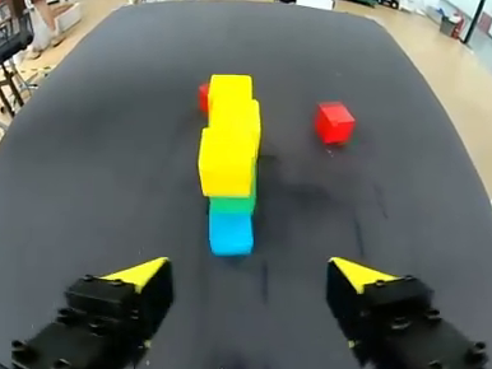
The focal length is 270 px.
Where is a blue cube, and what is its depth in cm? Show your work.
Pixel: (230, 229)
Edge pixels: (209, 233), (251, 233)
Apparent size = 251 − 209 = 42 px
True size ≈ 3.0 cm
Depth = focal length × true size ÷ apparent size = 270 × 3.0 ÷ 42 = 19.3 cm
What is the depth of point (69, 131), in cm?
27.1
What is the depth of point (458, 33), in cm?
311.2
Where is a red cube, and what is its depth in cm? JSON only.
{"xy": [334, 121], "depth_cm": 26.9}
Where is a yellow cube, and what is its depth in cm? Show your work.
Pixel: (227, 159)
Edge pixels: (224, 196), (229, 129)
Apparent size = √((229 − 224)² + (196 − 129)²) = 67 px
True size ≈ 4.1 cm
Depth = focal length × true size ÷ apparent size = 270 × 4.1 ÷ 67 = 16.5 cm
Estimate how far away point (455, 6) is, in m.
3.148
